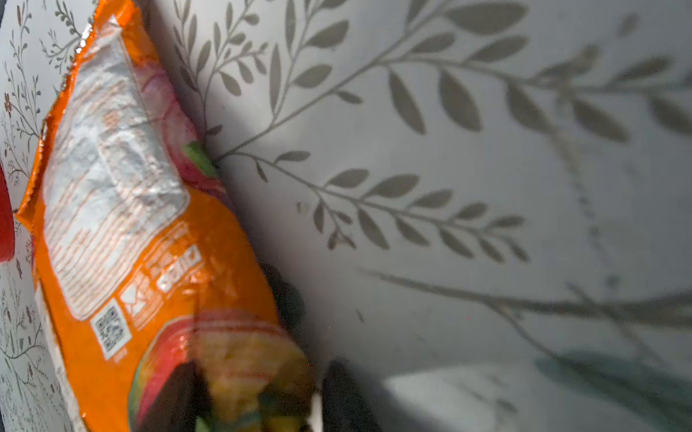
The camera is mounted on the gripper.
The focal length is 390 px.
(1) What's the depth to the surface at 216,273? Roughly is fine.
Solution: 9cm
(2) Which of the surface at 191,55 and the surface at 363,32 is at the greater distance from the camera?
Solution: the surface at 191,55
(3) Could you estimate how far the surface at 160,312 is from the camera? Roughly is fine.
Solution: 9cm
